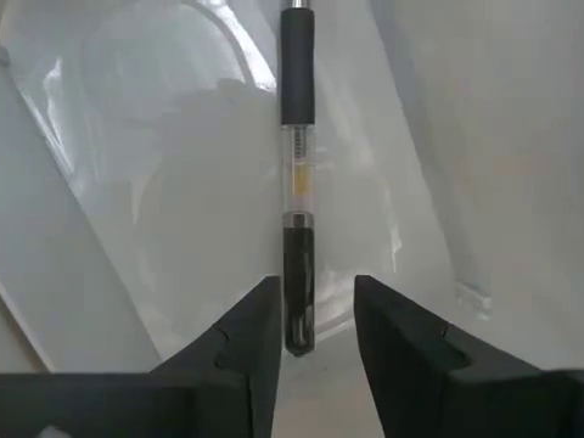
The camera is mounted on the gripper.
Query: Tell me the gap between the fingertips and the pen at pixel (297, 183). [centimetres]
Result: 5 centimetres
